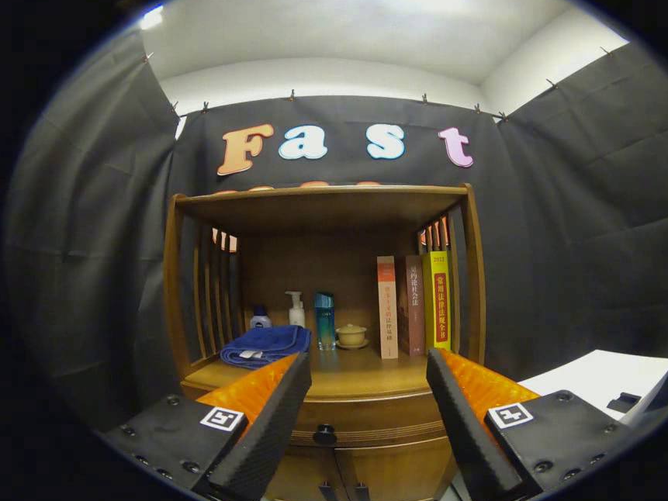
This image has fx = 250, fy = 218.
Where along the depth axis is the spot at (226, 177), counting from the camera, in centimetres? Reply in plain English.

Looks like 121.8 cm.

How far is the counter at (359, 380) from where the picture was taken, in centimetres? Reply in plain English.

Somewhere near 44.2 cm.

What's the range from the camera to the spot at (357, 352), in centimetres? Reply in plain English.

About 63.9 cm.

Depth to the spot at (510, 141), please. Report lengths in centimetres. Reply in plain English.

About 131.8 cm.

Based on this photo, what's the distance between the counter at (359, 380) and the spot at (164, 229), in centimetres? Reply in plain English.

It's about 120.4 cm.

